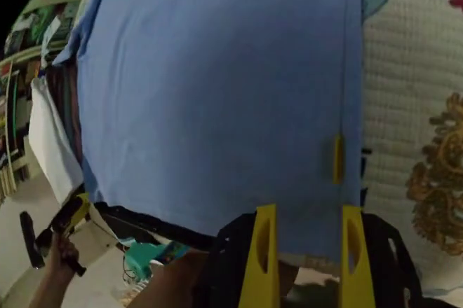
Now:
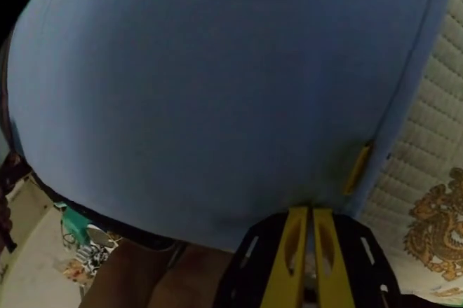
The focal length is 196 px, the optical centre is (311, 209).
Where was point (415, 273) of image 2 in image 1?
[438, 262]
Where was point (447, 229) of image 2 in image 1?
[448, 207]
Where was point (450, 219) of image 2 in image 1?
[447, 196]
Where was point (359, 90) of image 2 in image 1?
[331, 111]
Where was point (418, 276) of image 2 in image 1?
[442, 266]
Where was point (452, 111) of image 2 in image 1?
[404, 105]
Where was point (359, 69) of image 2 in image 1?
[327, 99]
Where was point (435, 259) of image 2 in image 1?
[448, 239]
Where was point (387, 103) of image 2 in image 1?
[350, 114]
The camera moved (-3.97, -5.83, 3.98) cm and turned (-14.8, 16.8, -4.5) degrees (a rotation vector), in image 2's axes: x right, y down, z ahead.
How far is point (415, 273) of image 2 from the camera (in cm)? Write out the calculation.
Same point in image 1: (438, 262)
Lens distortion: too large to triangulate
Depth by eye ≈ 19.7 cm
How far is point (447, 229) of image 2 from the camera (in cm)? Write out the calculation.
Same point in image 1: (448, 207)
Lens distortion: too large to triangulate
Depth by eye ≈ 15.0 cm
